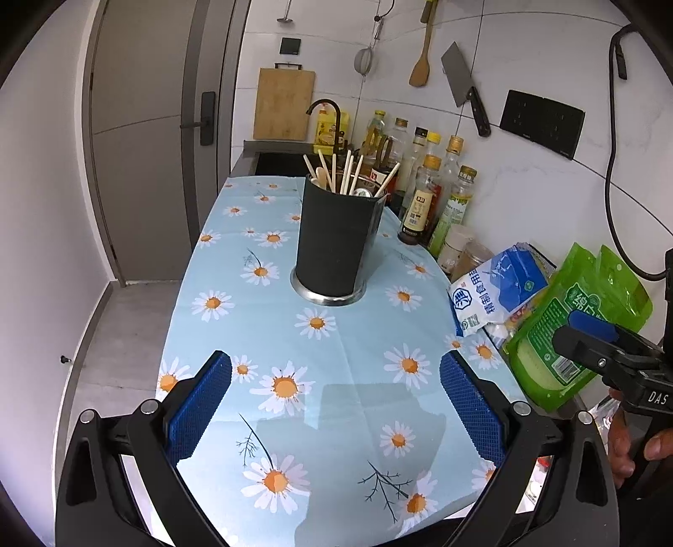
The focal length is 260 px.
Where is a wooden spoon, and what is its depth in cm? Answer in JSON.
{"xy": [419, 76], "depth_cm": 55.6}
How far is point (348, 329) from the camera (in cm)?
34.0
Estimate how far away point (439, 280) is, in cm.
46.6
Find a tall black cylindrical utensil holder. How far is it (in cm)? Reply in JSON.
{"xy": [337, 230], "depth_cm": 30.5}
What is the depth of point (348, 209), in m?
0.29
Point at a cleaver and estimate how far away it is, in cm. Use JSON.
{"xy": [459, 76], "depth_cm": 41.2}
